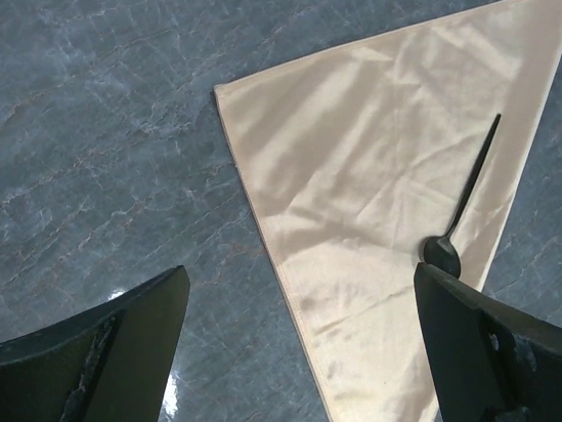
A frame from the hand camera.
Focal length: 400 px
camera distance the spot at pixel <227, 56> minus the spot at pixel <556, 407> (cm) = 31
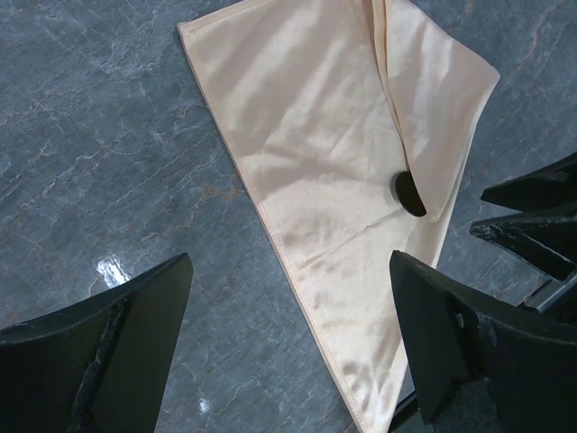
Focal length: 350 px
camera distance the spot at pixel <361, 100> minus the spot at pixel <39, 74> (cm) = 9
